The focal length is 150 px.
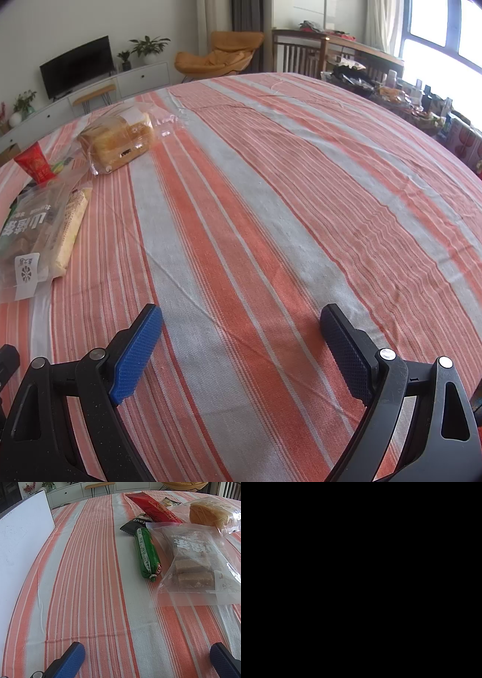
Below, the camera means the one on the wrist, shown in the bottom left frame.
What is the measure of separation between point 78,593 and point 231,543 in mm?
249

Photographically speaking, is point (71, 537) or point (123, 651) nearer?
point (123, 651)

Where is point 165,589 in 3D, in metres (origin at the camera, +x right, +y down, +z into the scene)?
(0.044, 0.008, 0.141)

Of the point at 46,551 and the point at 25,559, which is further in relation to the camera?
the point at 46,551

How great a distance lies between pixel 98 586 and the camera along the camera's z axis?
15.8 centimetres

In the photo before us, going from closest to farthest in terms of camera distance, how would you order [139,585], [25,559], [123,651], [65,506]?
[123,651]
[139,585]
[25,559]
[65,506]

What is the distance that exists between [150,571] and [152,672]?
9.3 centimetres

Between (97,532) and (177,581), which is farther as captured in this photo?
(97,532)

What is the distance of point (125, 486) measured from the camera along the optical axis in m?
2.254

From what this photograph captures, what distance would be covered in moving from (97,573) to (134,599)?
0.060m

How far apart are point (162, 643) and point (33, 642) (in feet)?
0.410

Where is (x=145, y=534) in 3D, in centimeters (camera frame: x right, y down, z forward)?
(3.0, -5.9, 18.1)

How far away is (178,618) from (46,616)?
0.434 ft

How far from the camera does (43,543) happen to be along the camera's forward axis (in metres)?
0.257

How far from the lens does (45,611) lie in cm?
14.5

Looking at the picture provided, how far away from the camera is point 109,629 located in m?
0.121

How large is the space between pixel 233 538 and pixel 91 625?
0.272m

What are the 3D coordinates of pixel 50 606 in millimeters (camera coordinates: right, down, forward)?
(-78, 26, 149)

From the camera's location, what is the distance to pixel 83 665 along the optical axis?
10.1 cm

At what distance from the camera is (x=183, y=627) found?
0.111 m

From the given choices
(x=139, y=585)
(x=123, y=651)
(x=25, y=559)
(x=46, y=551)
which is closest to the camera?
(x=123, y=651)

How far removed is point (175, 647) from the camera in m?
0.100

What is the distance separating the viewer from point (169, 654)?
0.097 m
